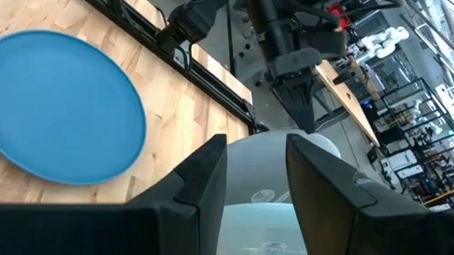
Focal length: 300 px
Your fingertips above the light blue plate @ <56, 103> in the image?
No.
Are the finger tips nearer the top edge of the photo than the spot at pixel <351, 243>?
Yes.
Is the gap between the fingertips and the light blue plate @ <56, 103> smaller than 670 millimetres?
Yes.
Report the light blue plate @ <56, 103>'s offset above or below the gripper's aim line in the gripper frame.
Down 119 millimetres.
